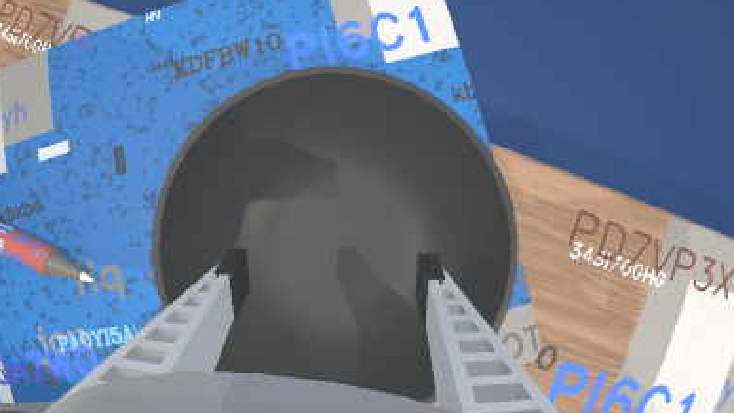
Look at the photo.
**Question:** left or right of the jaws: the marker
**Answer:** Left

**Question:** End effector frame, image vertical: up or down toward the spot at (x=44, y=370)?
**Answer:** Down

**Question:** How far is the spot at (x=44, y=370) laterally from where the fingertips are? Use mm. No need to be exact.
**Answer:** Left: 159 millimetres

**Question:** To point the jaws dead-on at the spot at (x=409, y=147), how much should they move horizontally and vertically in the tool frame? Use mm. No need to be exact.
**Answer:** Right: 28 millimetres / up: 20 millimetres

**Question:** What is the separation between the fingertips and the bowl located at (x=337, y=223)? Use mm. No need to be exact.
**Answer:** 73 millimetres

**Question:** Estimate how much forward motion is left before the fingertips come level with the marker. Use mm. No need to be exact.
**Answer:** 55 millimetres

